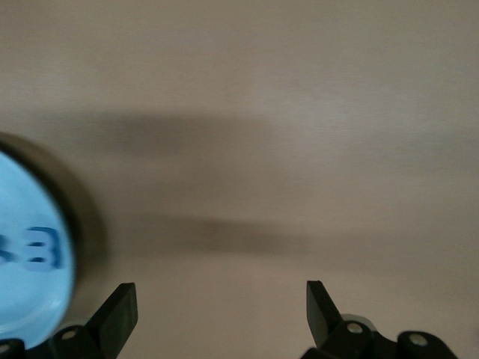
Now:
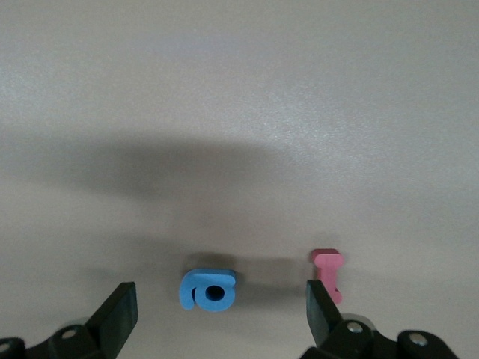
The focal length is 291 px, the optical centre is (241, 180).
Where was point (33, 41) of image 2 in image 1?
[416, 190]
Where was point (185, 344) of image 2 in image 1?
out of view
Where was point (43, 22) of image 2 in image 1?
[425, 177]
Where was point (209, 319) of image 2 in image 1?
out of view
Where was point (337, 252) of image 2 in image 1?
out of view
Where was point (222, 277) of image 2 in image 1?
out of view
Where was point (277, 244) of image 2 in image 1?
out of view
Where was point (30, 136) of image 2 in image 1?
[408, 250]
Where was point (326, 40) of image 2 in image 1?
out of view
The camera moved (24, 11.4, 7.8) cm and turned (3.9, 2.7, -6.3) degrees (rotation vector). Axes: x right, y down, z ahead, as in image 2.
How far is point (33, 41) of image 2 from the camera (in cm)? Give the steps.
In image 1: (416, 190)
Lens distortion: small
With the camera's turn undone = (416, 190) rotated by (-3.9, -2.7, 6.3) degrees = (396, 227)
Parallax in x = 396 - 33 = 363 px
Pixels from centre = 396 - 241 = 155 px
Depth = (focal length * move right - pixels from centre * move ahead) / parallax = (291 * 24 - 155 * 7.8) / 363 = (6984 - 1209) / 363 = 5775 / 363 = 15.9 cm
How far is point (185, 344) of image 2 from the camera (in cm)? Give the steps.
In image 1: out of view, so can't triangulate
Depth ~ 17.8 cm
